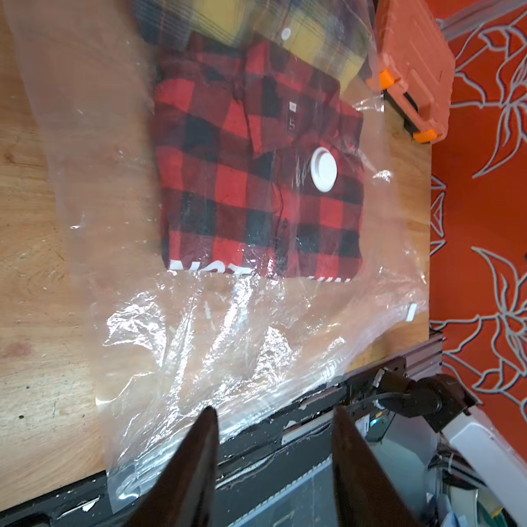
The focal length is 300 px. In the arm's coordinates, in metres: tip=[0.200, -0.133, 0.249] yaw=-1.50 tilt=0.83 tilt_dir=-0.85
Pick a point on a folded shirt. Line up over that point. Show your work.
Folded shirt: pixel (233, 205)
Where the gripper would land: (106, 313)
Offset right in the picture ~ 0.117 m
Offset up in the picture ~ 0.100 m
Picture right, in the arm's axes = (cos(yaw), sin(yaw)) = (cos(-1.50), sin(-1.50)) = (0.071, -0.997)
Picture up, in the arm's axes = (-sin(yaw), cos(yaw)) = (0.997, 0.071)
Move = offset right * picture right + offset up * picture up = 0.117 * (0.071, -0.997) + 0.100 * (0.997, 0.071) = (0.108, -0.110) m
Goal = tip + move = (0.200, -0.133) + (0.108, -0.110) = (0.308, -0.243) m
Length of the move = sqrt(0.108**2 + (-0.110)**2) = 0.154 m
Lined up before moving (within 0.02 m)? 0.154 >= 0.02, so no
